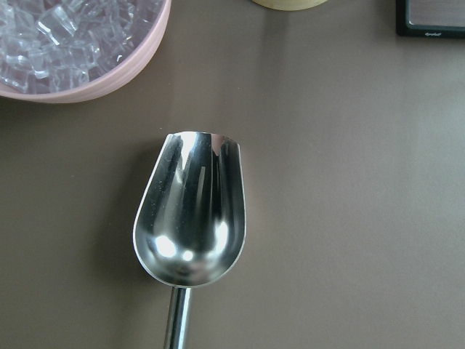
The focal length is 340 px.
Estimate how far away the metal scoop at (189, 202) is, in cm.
31.1
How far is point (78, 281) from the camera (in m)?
0.33
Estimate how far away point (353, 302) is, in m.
0.33
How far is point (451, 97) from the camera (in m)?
0.35
